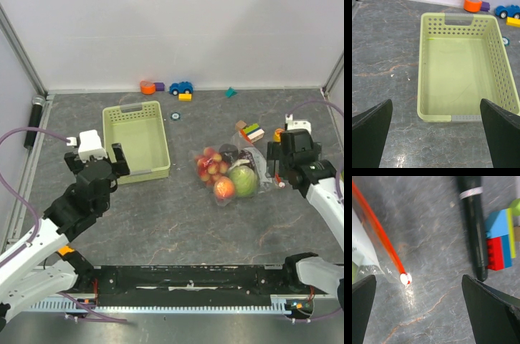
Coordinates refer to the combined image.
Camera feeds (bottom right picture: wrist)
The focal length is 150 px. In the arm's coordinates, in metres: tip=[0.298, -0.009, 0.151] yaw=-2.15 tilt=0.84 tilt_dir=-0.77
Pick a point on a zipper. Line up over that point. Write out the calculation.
Zipper: at (375, 221)
Going straight down, the gripper lands at: (405, 264)
Error right in the picture: about -0.052 m
Error up in the picture: about 0.076 m
Picture right, in the arm's axes = (cos(yaw), sin(yaw)) = (cos(-2.15), sin(-2.15)) = (-0.547, -0.837)
Picture up, in the arm's axes = (-sin(yaw), cos(yaw)) = (0.837, -0.547)
Move = error right * picture right + error up * picture up = -0.052 * (-0.547, -0.837) + 0.076 * (0.837, -0.547) = (0.092, 0.002) m
Goal = tip + move = (0.298, -0.009) + (0.092, 0.002) = (0.390, -0.007) m
Distance to move = sqrt(0.092^2 + 0.002^2) = 0.092 m
Lined up to begin with (within 0.02 m)? 0.092 >= 0.02, so no
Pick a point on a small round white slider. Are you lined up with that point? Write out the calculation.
Small round white slider: at (405, 278)
Going straight down, the gripper lands at: (405, 264)
Error right in the picture: about 0.000 m
Error up in the picture: about -0.026 m
Picture right, in the arm's axes = (cos(yaw), sin(yaw)) = (cos(-2.15), sin(-2.15)) = (-0.547, -0.837)
Picture up, in the arm's axes = (-sin(yaw), cos(yaw)) = (0.837, -0.547)
Move = error right * picture right + error up * picture up = 0.000 * (-0.547, -0.837) + (-0.026) * (0.837, -0.547) = (-0.022, 0.014) m
Goal = tip + move = (0.298, -0.009) + (-0.022, 0.014) = (0.276, 0.005) m
Distance to move = sqrt((-0.022)^2 + 0.014^2) = 0.026 m
Lined up (within 0.02 m)? 0.026 >= 0.02, so no
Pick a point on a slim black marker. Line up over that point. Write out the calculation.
Slim black marker: at (476, 228)
Going straight down, the gripper lands at: (405, 264)
Error right in the picture: about 0.125 m
Error up in the picture: about 0.064 m
Picture right, in the arm's axes = (cos(yaw), sin(yaw)) = (cos(-2.15), sin(-2.15)) = (-0.547, -0.837)
Picture up, in the arm's axes = (-sin(yaw), cos(yaw)) = (0.837, -0.547)
Move = error right * picture right + error up * picture up = 0.125 * (-0.547, -0.837) + 0.064 * (0.837, -0.547) = (-0.015, -0.140) m
Goal = tip + move = (0.298, -0.009) + (-0.015, -0.140) = (0.283, -0.149) m
Distance to move = sqrt((-0.015)^2 + (-0.140)^2) = 0.141 m
Lined up to begin with (within 0.02 m)? 0.141 >= 0.02, so no
